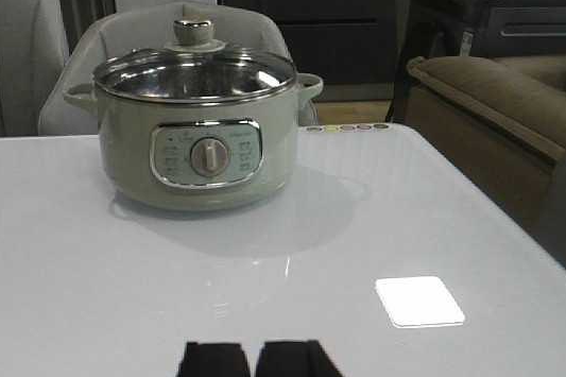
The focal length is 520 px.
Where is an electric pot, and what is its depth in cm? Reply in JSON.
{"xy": [194, 114], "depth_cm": 52.9}
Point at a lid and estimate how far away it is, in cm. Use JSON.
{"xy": [200, 70], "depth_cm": 60.4}
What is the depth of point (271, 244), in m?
0.559
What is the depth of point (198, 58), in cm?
60.0
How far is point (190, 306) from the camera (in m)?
0.467
